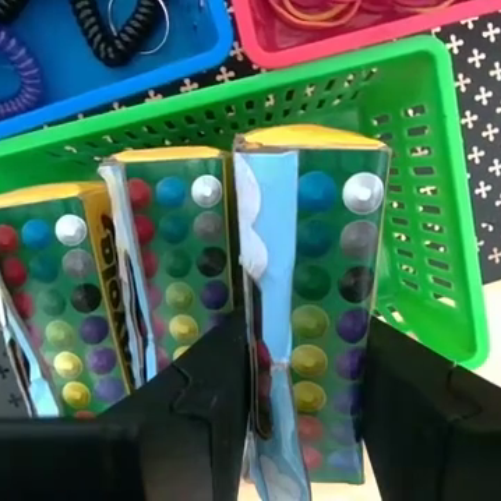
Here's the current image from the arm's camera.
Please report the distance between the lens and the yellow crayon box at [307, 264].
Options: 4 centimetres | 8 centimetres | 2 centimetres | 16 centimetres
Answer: 8 centimetres
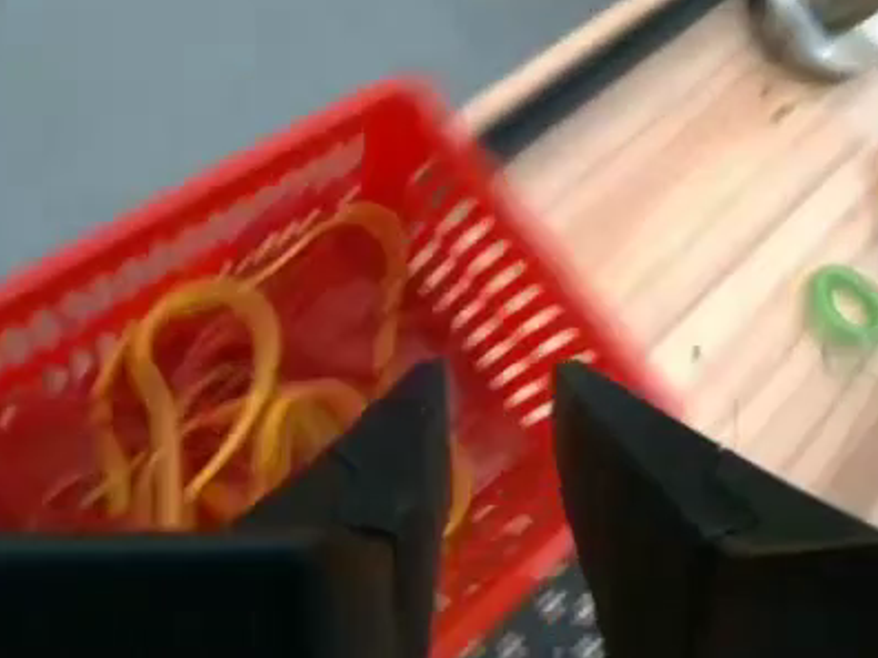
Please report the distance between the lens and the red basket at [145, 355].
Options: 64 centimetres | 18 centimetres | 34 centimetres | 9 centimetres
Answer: 18 centimetres
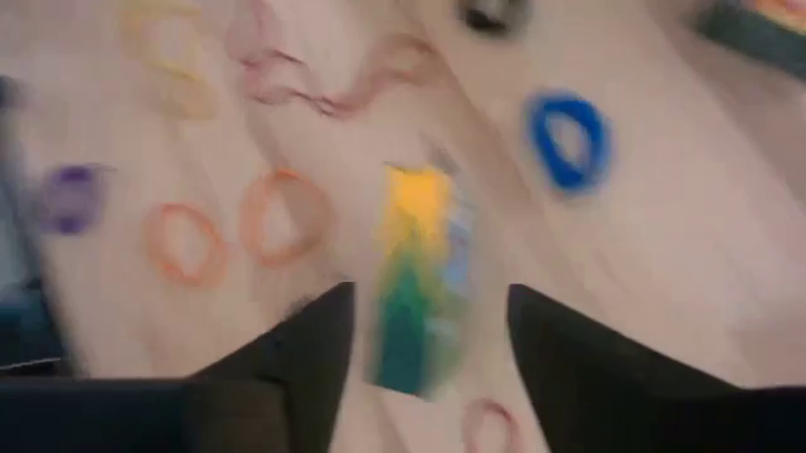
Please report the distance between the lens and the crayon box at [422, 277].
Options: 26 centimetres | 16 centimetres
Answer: 16 centimetres
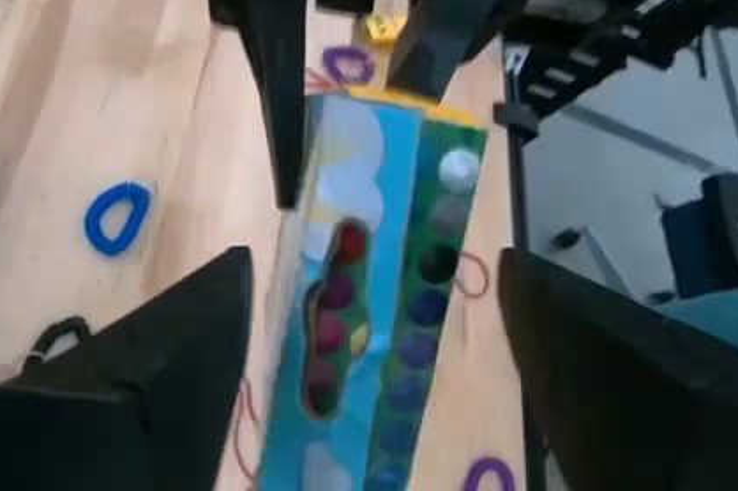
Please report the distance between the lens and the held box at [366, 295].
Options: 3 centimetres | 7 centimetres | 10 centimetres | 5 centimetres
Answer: 10 centimetres
